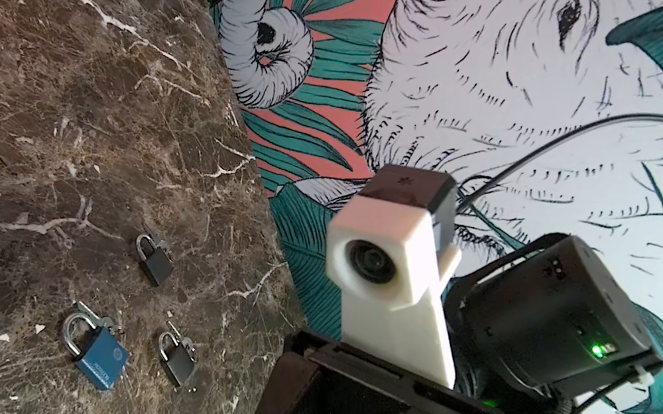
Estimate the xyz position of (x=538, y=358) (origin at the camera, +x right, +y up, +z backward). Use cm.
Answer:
(9.5, -6.8, -22.6)

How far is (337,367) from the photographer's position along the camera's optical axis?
0.624ft

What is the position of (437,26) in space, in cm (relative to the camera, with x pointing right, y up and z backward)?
(15.3, 25.4, -74.0)

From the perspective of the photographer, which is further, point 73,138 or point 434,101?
point 434,101

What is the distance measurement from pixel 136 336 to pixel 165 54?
0.372 metres

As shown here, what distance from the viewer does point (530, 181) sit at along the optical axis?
707 mm

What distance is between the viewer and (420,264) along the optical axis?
0.159 meters

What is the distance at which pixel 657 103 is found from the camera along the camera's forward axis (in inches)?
26.00

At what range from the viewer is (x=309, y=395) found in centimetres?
18.4

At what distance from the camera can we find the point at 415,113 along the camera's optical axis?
754 mm

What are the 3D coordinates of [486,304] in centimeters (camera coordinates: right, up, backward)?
(7.7, -4.8, -24.4)

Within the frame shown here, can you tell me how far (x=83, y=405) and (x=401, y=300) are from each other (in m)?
0.294

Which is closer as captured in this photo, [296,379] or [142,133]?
[296,379]

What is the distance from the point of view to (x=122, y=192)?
43.6 cm

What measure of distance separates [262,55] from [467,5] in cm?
34.0

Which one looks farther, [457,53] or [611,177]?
[457,53]

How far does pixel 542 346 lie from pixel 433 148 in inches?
21.40

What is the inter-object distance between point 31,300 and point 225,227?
308 millimetres

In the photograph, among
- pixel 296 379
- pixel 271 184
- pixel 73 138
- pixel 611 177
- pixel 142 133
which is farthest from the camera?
pixel 271 184

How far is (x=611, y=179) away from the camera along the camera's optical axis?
67.7 cm

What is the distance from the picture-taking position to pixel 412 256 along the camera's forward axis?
0.156 metres

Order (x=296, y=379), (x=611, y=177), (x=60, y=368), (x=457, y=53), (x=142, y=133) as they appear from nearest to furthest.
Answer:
(x=296, y=379) → (x=60, y=368) → (x=142, y=133) → (x=611, y=177) → (x=457, y=53)

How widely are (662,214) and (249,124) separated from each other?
2.057ft
